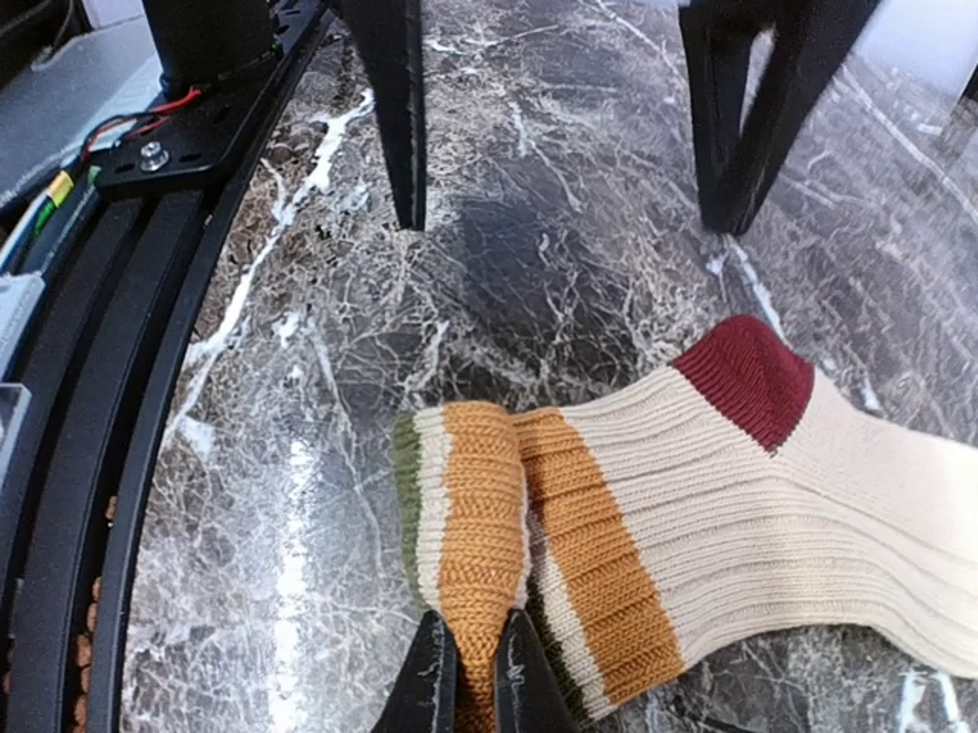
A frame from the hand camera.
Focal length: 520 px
[request] you're the gripper. is the tan sock seen at (718,504) less than 3.6 cm from your fingertips? Yes or no?
[reply] No
